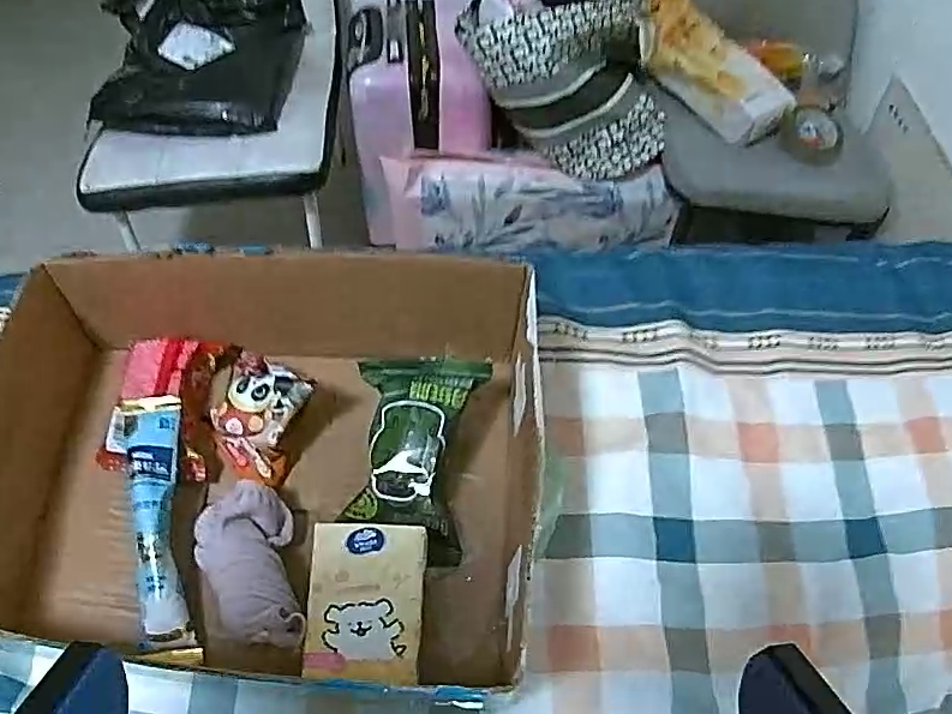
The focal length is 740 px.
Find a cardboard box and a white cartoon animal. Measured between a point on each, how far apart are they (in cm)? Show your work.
Cardboard box: pixel (31, 545), depth ≈ 44.9 cm
White cartoon animal: pixel (365, 631), depth ≈ 37.8 cm
Gap across the image ≈ 23.9 cm
Depth gap = 44.9 − 37.8 = 7.1 cm
Distance = √(gap across the image² + depth gap²) = √(23.9² + 7.1²) = 24.9 cm
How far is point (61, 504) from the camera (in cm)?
46.8
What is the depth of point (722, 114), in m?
1.02
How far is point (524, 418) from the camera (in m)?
0.41
